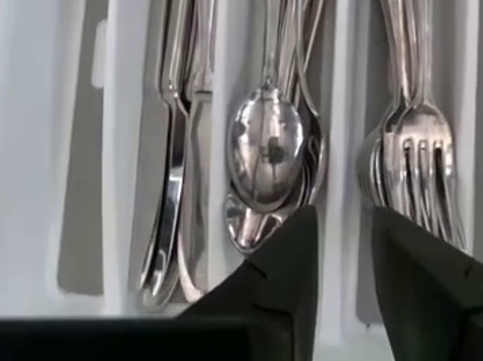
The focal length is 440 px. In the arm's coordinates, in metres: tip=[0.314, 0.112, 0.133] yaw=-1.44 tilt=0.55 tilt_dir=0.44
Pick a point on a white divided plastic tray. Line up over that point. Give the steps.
White divided plastic tray: pixel (11, 290)
Going straight down, the gripper lands at: (367, 227)
Gap right in the image ≈ -0.189 m
Gap up in the image ≈ -0.034 m
Image right, in the arm's axes = (cos(yaw), sin(yaw)) = (cos(-1.44), sin(-1.44)) = (0.130, -0.991)
Image up, in the arm's axes = (-sin(yaw), cos(yaw)) = (0.991, 0.130)
Move = gap right × image right + gap up × image up = -0.189 × (0.130, -0.991) + (-0.034) × (0.991, 0.130) = (-0.058, 0.183) m
New position = tip + move = (0.314, 0.112) + (-0.058, 0.183) = (0.256, 0.295) m
Length of the move = √((-0.058)² + 0.183²) = 0.192 m
Lined up to begin with (within 0.02 m)? 0.192 ≥ 0.02, so no
